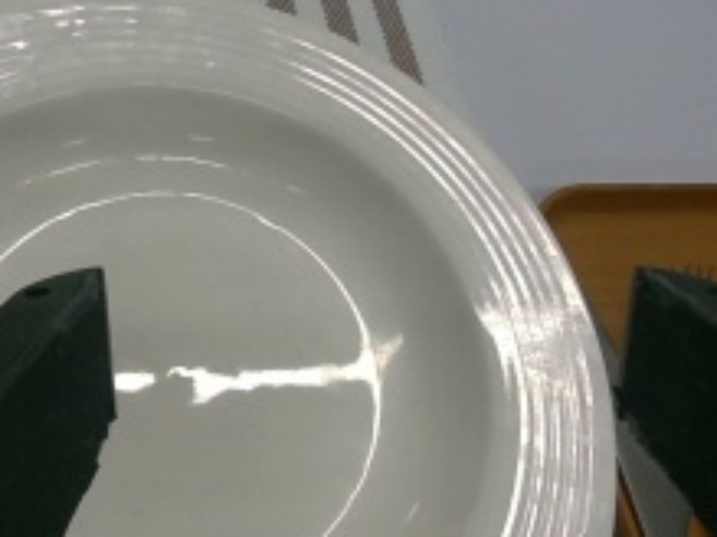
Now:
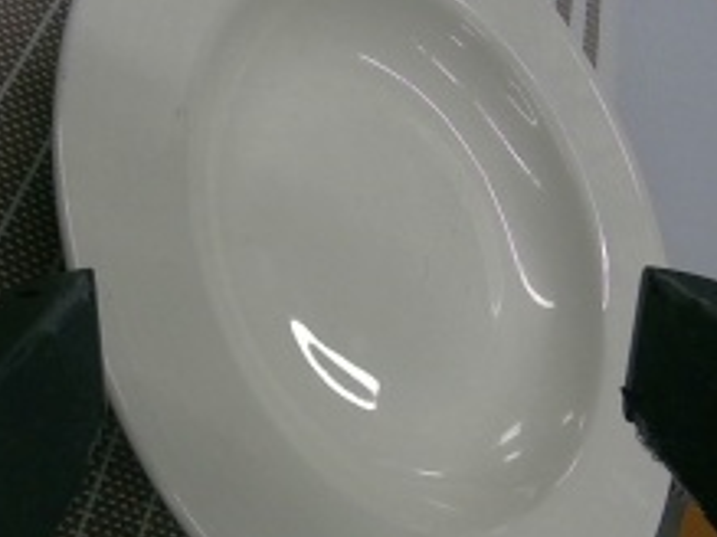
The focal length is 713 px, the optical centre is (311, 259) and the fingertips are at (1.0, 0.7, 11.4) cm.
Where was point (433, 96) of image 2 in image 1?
[212, 190]
